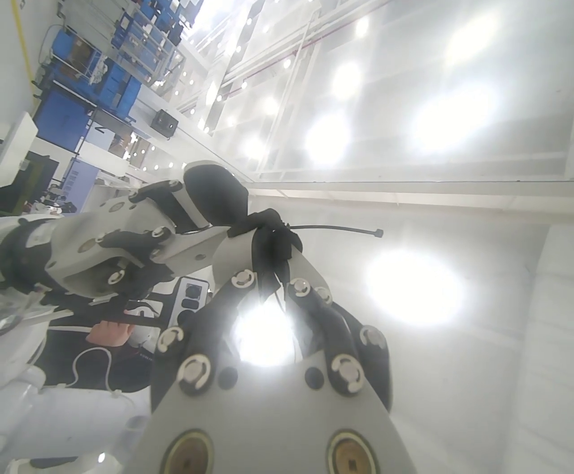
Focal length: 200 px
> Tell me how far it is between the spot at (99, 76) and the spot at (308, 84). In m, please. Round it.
Somewhere around 6.93 meters.
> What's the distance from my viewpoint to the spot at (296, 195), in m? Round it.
I'd say 7.18 meters.
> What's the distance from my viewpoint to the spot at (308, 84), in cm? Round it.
Approximately 813 centimeters.
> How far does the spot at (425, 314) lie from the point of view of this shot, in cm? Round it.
The spot at (425, 314) sits about 466 centimeters away.
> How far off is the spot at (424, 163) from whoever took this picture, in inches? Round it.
The depth is 198 inches.
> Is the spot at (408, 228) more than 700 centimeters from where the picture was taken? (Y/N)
N.
